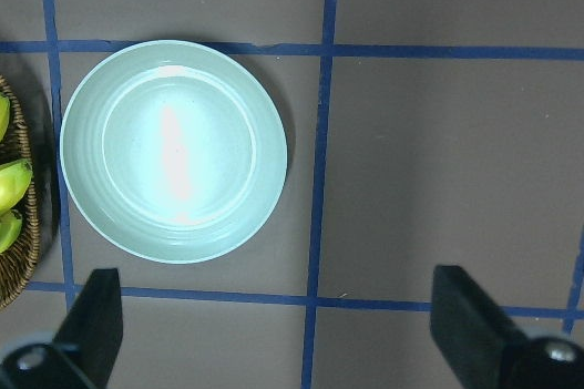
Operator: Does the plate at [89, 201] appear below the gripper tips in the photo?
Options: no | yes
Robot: no
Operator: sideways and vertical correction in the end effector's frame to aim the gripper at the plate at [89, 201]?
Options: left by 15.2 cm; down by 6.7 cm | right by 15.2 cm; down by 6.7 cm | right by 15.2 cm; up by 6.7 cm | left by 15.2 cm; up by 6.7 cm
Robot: left by 15.2 cm; down by 6.7 cm
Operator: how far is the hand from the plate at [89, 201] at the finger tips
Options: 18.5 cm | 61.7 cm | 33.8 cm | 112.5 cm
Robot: 33.8 cm
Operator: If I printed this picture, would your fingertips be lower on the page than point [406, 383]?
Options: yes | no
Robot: no
